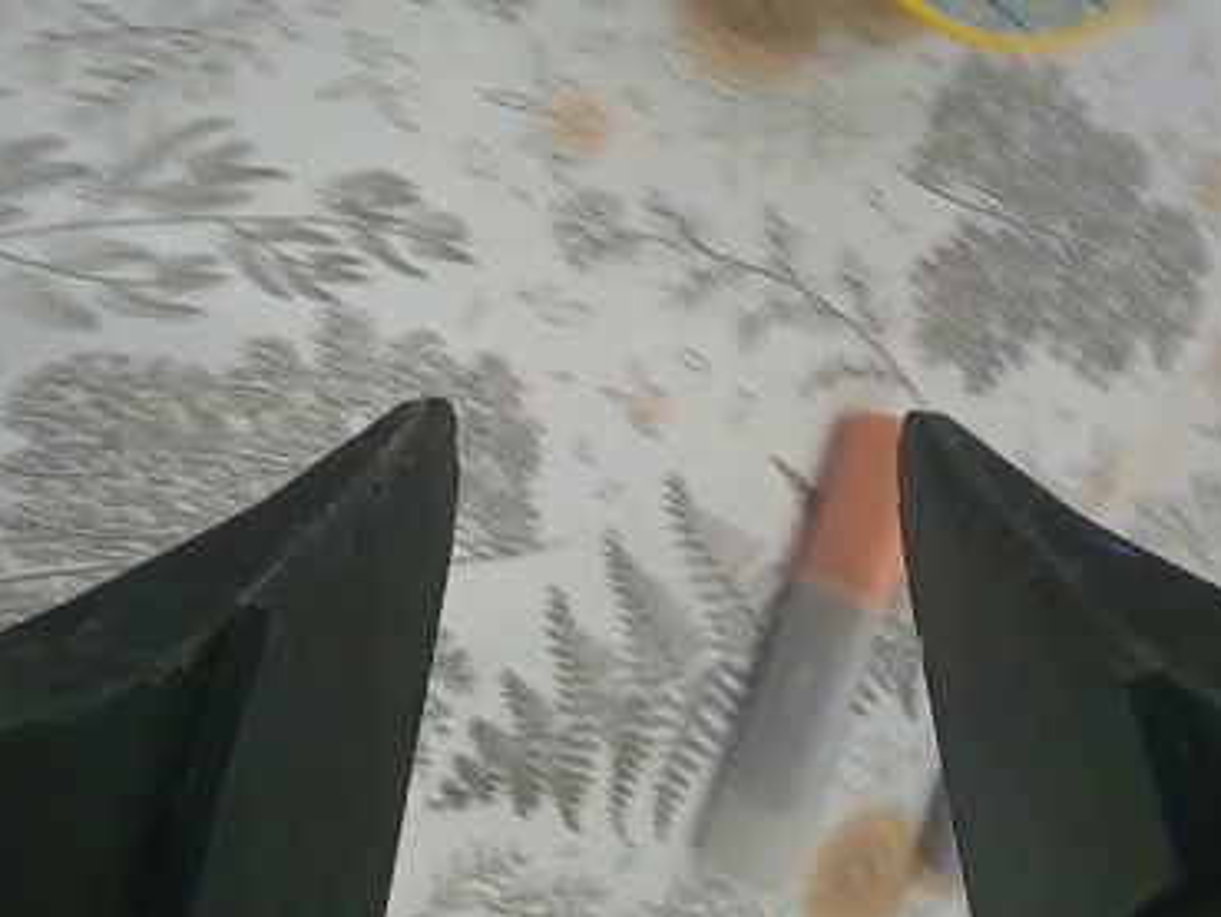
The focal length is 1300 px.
The orange-capped pen is approximately 2.8 centimeters in width.
Lengthwise, the orange-capped pen comes in at around 12.7 centimeters.
